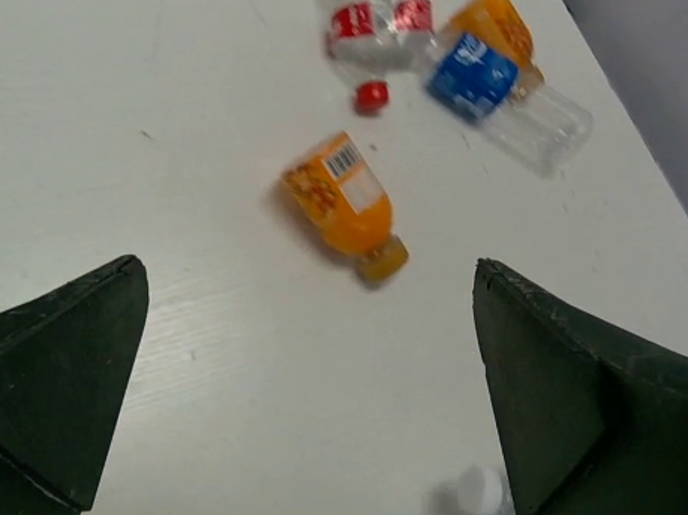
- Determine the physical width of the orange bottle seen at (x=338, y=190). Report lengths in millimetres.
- 58 mm.
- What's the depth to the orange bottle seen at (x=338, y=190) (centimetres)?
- 44.1 cm.
